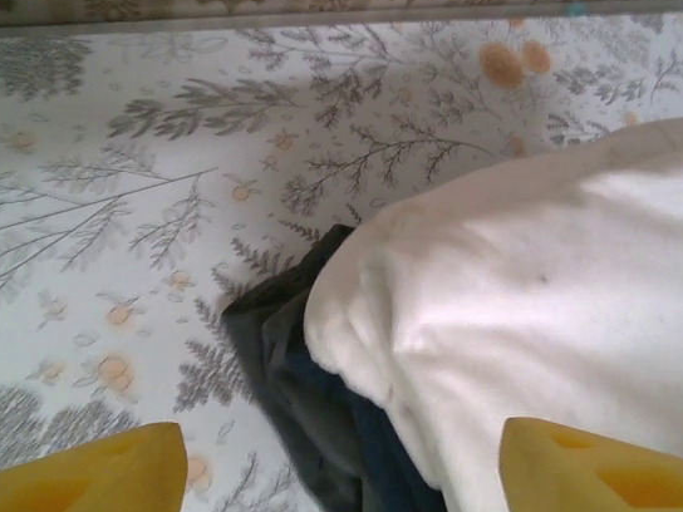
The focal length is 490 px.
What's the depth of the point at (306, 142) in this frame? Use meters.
0.292
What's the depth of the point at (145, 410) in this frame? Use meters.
0.223
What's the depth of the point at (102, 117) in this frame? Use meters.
0.249
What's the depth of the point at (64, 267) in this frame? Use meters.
0.225
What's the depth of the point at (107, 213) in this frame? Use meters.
0.238
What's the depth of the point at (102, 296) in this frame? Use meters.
0.228
